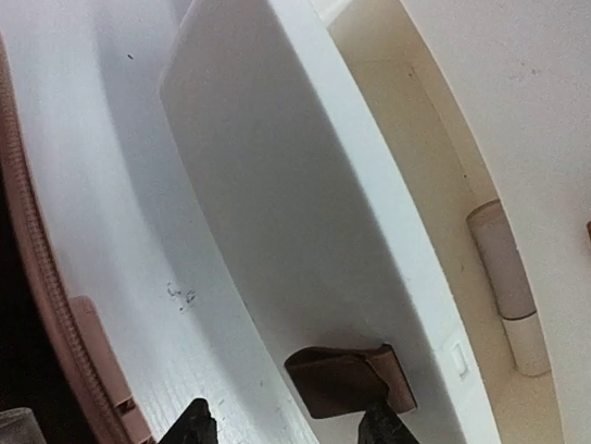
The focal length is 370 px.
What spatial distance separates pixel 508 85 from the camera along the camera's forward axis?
9.3cm

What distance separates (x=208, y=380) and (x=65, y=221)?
127 mm

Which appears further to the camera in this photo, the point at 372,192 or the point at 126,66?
the point at 126,66

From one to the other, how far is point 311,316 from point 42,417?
149mm

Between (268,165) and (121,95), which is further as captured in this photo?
(121,95)

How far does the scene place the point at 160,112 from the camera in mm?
232

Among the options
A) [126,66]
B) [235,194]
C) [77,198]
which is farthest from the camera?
[126,66]

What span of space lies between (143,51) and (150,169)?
0.093 meters

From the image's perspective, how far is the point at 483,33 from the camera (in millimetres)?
93

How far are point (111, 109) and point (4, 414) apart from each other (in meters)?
0.191

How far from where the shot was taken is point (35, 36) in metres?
0.194

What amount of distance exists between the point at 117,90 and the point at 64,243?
10.7 centimetres

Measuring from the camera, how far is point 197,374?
0.673ft

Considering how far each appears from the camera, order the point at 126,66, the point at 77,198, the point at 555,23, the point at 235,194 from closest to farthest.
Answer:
the point at 555,23
the point at 235,194
the point at 77,198
the point at 126,66

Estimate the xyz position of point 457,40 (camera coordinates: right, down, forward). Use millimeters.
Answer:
(51, -57, 100)

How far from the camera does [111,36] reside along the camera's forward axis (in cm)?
22.4

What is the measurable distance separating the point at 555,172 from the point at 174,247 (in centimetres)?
19.9

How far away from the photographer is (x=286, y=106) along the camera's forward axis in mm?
91

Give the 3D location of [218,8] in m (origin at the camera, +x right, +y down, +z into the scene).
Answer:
(-0.023, -0.066, 0.100)

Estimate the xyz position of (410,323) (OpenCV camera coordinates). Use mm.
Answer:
(27, 24, 81)

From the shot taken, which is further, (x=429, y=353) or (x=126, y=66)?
(x=126, y=66)

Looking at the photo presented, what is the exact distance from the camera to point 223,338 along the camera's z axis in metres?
0.219

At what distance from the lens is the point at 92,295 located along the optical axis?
0.186m
